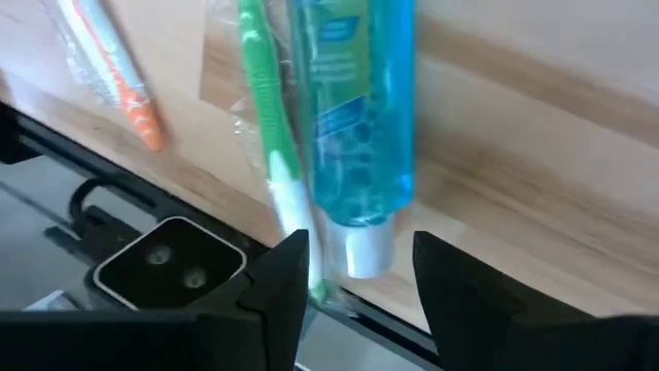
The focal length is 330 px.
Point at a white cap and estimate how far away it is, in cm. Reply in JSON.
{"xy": [362, 245], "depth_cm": 10.4}
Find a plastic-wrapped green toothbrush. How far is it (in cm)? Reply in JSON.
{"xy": [259, 60], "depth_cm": 10.8}
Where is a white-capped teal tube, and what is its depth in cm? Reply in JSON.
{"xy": [353, 34], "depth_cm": 7.9}
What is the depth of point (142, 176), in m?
0.163
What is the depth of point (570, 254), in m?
0.100
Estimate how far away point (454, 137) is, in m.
0.098
